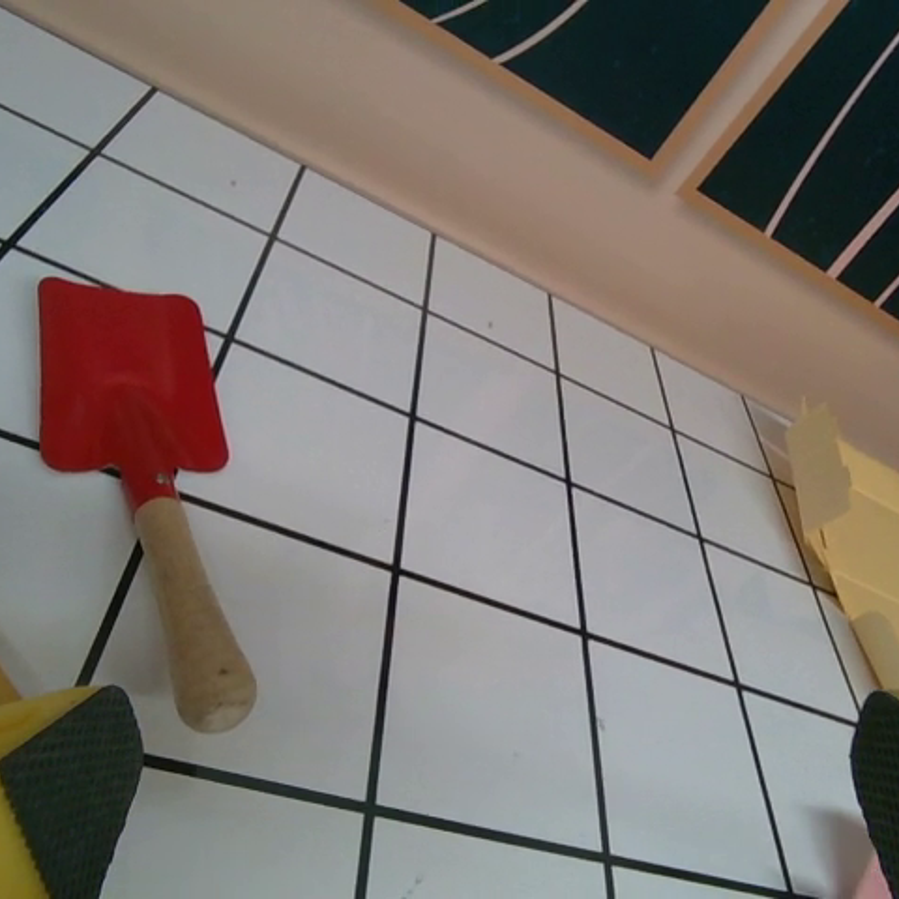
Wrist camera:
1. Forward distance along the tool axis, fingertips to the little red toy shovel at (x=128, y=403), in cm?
19.9 centimeters.
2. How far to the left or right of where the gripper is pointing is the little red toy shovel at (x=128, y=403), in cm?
Left: 14.3 centimeters.
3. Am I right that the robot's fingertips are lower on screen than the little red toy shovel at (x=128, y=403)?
Yes.
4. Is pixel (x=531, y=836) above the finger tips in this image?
No.
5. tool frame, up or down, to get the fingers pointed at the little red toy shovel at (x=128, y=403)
Down.
